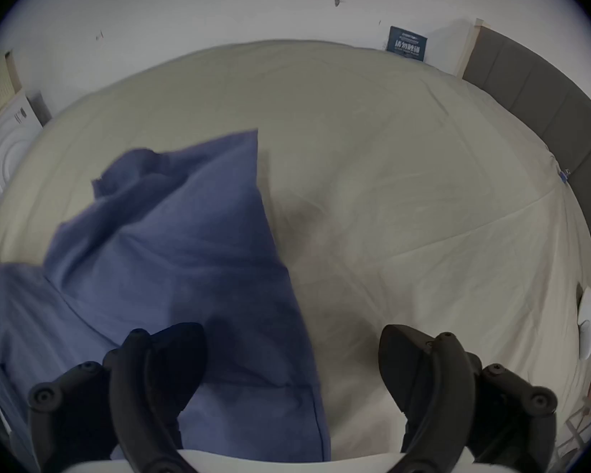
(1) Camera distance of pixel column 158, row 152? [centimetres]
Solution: Looks like 16.7cm.
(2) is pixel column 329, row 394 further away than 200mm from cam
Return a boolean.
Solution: False
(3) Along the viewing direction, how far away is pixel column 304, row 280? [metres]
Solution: It's roughly 0.116m from the lens.
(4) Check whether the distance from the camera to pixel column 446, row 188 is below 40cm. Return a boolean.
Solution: True
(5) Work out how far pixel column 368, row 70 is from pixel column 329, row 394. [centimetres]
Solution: They're about 48.2cm apart.
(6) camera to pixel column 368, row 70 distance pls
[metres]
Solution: 0.300m from the camera.
